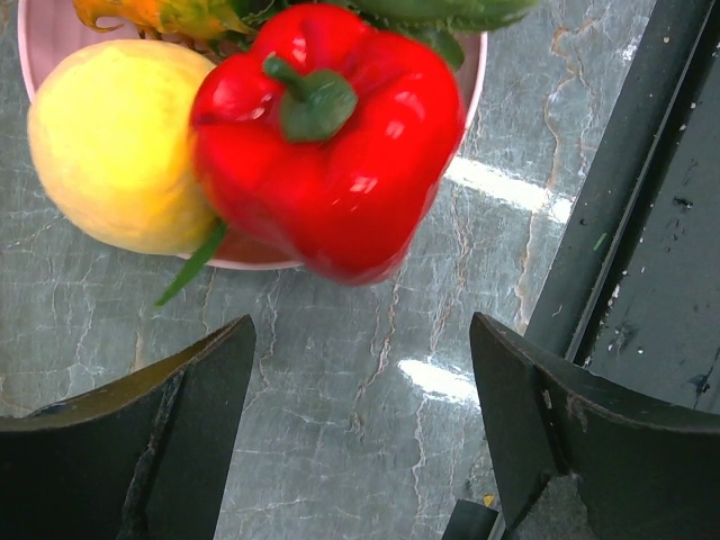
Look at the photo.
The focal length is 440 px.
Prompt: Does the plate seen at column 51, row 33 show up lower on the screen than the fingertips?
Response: no

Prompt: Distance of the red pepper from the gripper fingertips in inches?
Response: 2.6 inches

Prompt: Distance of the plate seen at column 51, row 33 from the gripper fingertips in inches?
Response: 7.3 inches

